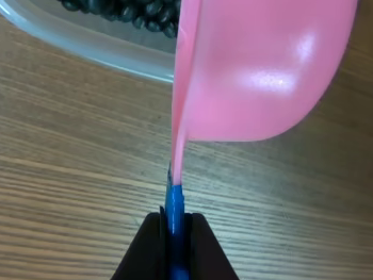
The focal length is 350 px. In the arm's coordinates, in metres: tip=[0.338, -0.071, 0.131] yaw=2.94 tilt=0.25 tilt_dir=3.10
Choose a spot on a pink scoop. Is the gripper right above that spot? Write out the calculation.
Pink scoop: at (266, 31)
Going straight down, the gripper lands at: (123, 76)
Gap right in the picture ≈ 0.024 m
Gap up in the picture ≈ 0.052 m
Picture right, in the arm's axes = (cos(yaw), sin(yaw)) = (cos(2.94), sin(2.94)) = (-0.980, 0.200)
Picture up, in the arm's axes = (-sin(yaw), cos(yaw)) = (-0.200, -0.980)
Move = gap right × picture right + gap up × picture up = 0.024 × (-0.980, 0.200) + 0.052 × (-0.200, -0.980) = (-0.034, -0.046) m
New position = tip + move = (0.338, -0.071) + (-0.034, -0.046) = (0.304, -0.117) m
Distance to move = √((-0.034)² + (-0.046)²) = 0.057 m
Lined up (within 0.02 m)? 0.057 ≥ 0.02, so no
